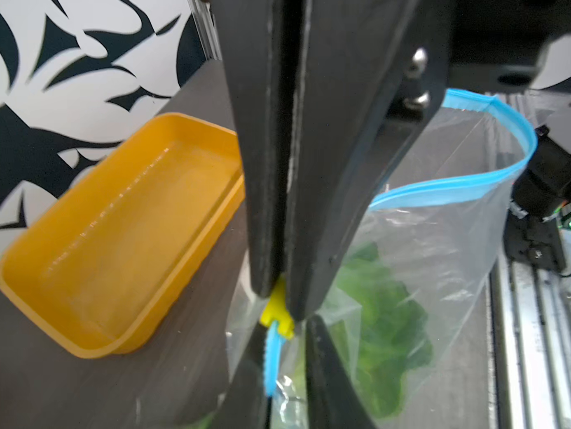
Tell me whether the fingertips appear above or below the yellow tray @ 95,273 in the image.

Below

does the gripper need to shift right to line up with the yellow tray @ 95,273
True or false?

False

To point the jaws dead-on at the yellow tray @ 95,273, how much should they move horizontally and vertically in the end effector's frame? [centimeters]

left: 28.9 and down: 22.5

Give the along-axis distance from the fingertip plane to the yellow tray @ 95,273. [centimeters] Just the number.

24.8

